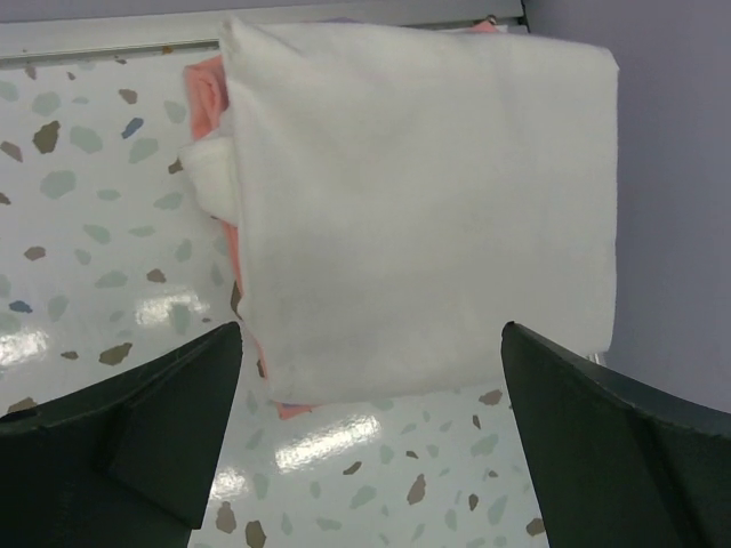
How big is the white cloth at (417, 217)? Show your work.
True size ≈ 20.4 cm
Edge pixels: (416, 393), (419, 31)
Size in pixels = √((419 - 416)² + (393 - 31)²) = 362 px
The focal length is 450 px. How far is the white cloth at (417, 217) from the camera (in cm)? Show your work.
Depth = focal length · true size / size in pixels = 450 · 20.4 / 362 = 25.4 cm
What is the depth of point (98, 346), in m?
0.266
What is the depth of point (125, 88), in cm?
27.5
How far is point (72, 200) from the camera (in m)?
0.264
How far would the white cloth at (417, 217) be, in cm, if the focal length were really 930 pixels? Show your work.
Depth = focal length · true size / size in pixels = 930 · 20.4 / 362 = 52.4 cm
